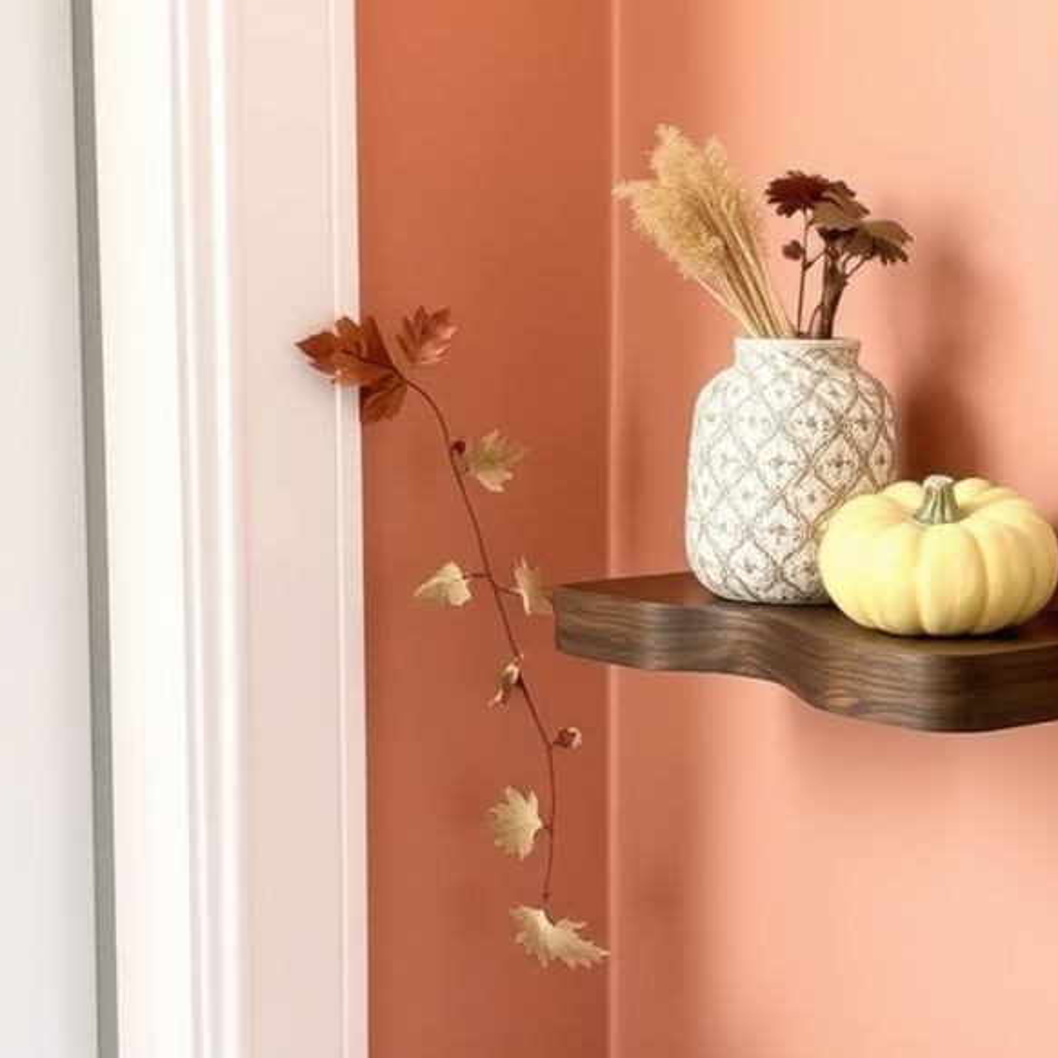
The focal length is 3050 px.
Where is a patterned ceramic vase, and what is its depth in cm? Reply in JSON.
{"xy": [778, 464], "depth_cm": 135.4}
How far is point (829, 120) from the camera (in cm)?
146.7
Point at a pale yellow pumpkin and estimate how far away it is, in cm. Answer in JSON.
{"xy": [938, 557], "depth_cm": 128.2}
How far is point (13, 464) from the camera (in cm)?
153.1
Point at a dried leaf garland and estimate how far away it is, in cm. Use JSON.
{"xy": [466, 582], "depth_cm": 152.6}
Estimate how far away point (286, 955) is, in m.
1.505
